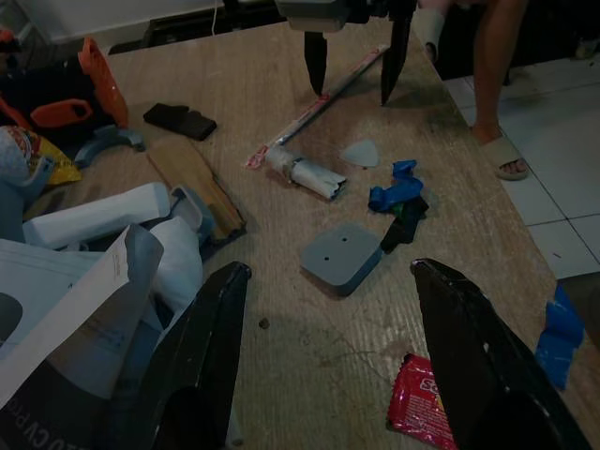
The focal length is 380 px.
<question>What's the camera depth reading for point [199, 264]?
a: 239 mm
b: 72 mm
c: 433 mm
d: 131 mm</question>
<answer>a: 239 mm</answer>
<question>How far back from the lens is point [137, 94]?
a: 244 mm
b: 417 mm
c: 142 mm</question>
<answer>b: 417 mm</answer>
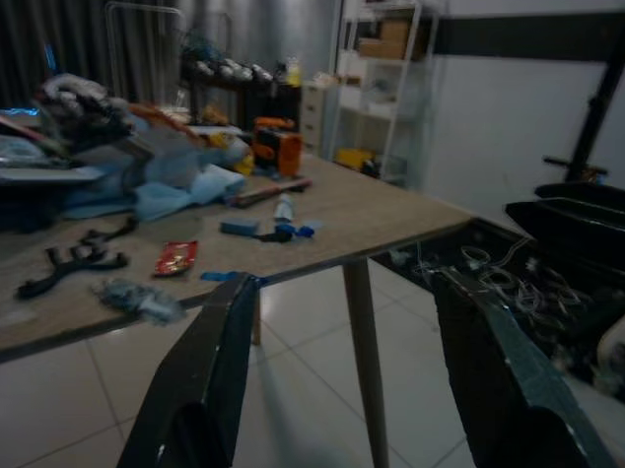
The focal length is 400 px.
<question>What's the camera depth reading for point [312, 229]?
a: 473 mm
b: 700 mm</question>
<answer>a: 473 mm</answer>
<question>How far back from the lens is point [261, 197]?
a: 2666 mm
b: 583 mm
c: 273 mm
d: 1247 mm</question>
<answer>b: 583 mm</answer>
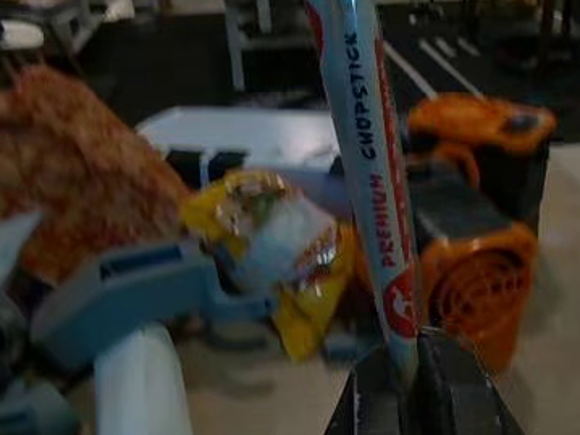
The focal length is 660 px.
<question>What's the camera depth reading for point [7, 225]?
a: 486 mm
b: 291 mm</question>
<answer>b: 291 mm</answer>
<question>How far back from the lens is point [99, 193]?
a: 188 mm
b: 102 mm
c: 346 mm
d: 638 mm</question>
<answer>c: 346 mm</answer>
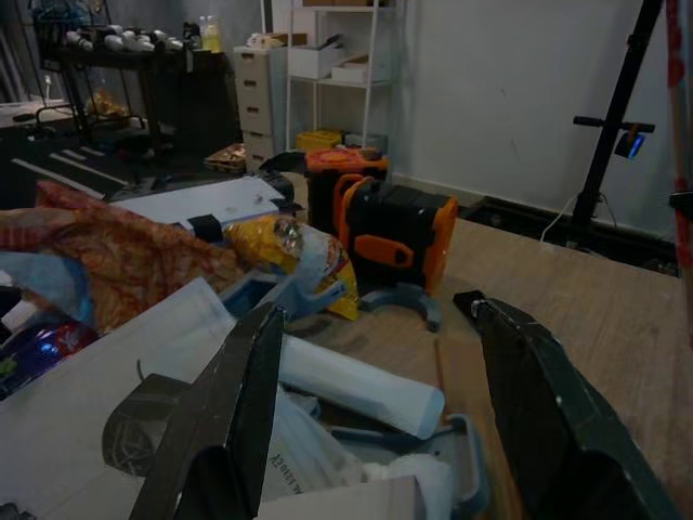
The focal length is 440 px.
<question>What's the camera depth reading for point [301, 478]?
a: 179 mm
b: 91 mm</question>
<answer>a: 179 mm</answer>
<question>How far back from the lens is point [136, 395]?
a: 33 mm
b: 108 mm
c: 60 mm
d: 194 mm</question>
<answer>d: 194 mm</answer>
